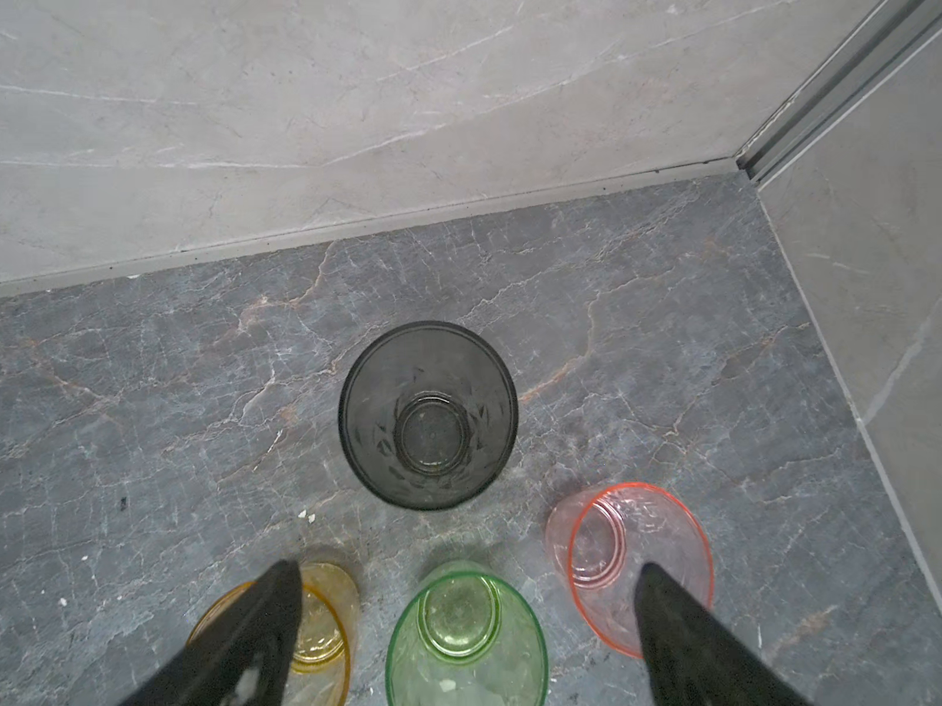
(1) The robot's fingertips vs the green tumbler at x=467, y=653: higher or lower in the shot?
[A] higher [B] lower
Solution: A
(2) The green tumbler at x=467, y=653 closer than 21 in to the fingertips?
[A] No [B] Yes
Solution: B
